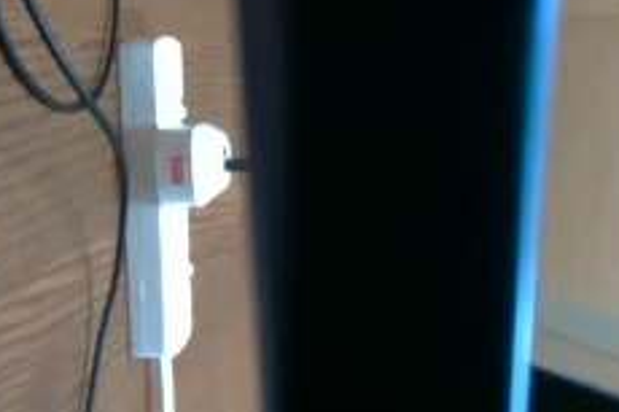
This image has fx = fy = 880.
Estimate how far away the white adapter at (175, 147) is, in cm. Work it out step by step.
Physical size ≈ 20.1 cm
Edges: (172, 38), (183, 342)
Size in pixels = √((183 - 172)² + (342 - 38)²) = 304 px
Depth = focal length · physical size / size in pixels = 880 · 20.1 / 304 = 58.2 cm
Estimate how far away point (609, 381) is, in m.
0.17
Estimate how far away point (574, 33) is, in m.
0.94
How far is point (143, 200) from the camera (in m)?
0.54
